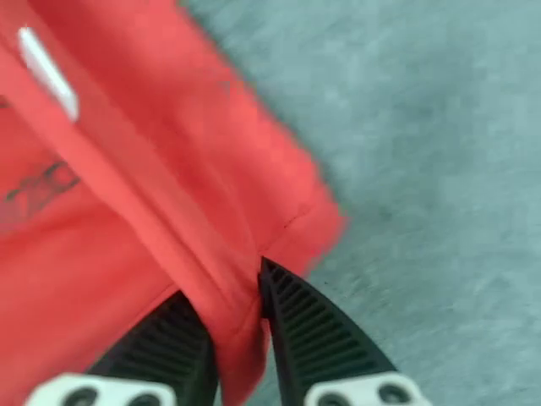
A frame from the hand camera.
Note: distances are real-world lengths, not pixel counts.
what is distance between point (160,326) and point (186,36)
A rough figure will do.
108 mm.
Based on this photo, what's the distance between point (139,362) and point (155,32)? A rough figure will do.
118 mm.
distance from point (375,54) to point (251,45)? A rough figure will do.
61 mm.
